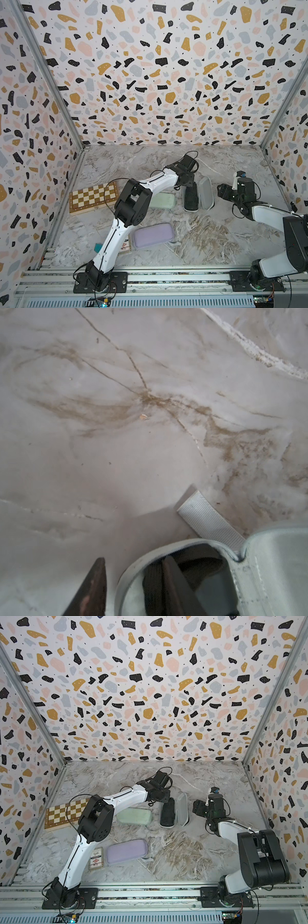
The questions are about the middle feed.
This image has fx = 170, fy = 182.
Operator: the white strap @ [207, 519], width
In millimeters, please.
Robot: 23 millimeters
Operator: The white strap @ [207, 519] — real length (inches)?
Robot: 2.2 inches
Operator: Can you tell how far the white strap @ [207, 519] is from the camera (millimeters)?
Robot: 130 millimeters
